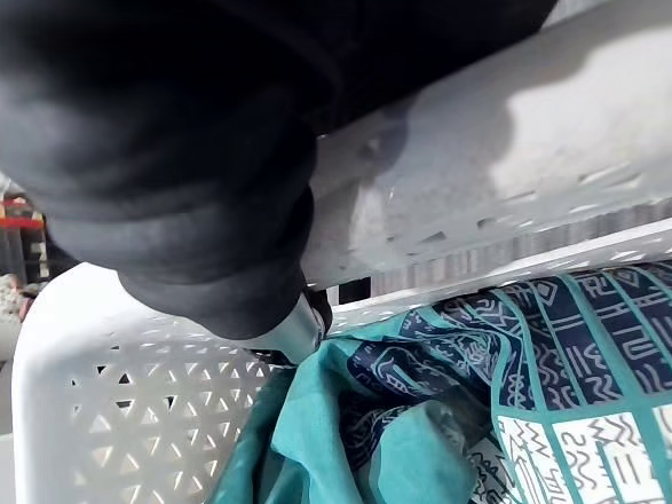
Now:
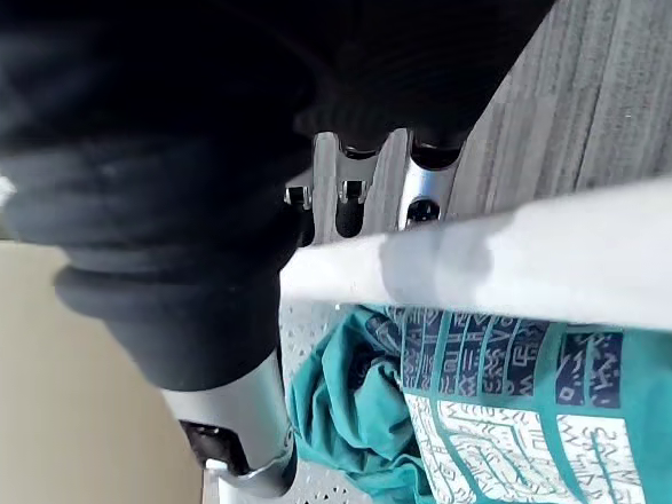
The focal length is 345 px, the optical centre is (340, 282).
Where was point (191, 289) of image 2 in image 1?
on the gripper
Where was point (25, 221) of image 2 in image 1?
on the gripper
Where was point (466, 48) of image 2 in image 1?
on the gripper
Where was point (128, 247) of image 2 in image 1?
on the gripper
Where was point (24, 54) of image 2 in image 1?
on the gripper
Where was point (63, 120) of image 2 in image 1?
on the gripper
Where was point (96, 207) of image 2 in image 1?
on the gripper
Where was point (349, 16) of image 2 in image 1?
on the gripper
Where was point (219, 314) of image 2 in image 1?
on the gripper
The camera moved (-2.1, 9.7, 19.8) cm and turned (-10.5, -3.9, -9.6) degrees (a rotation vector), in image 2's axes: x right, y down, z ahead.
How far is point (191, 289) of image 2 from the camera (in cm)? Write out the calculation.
In image 1: it moves with the camera, so can't triangulate
Depth by eye ~ 5.4 cm
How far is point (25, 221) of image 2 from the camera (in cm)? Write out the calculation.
In image 1: it moves with the camera, so can't triangulate
Depth by eye ~ 4.5 cm
